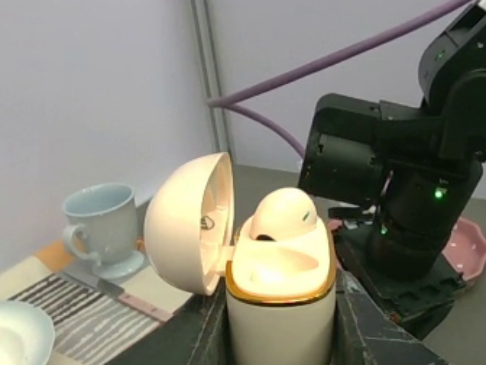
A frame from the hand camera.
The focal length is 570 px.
How far are you from the charging case located at column 279, row 283? Measure from the fingertips. (Unit: inches) approximately 1.6 inches
Am I, at my fingertips, closer than 2 inches to the white earbud located at column 287, row 215? Yes or no? yes
